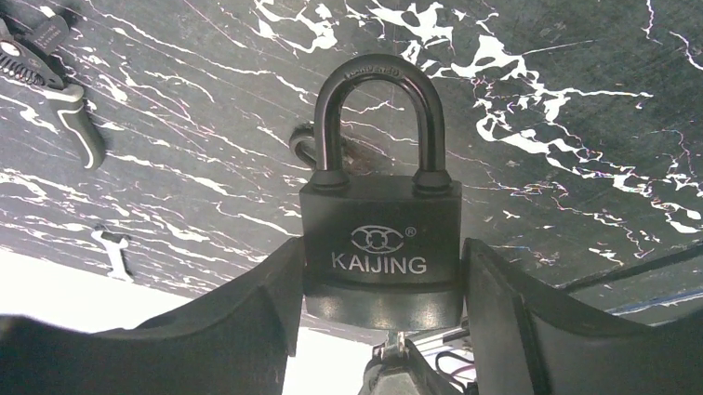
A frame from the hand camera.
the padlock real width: 5.2 centimeters
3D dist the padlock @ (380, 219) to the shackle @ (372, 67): 4.6 centimeters
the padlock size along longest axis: 8.7 centimeters
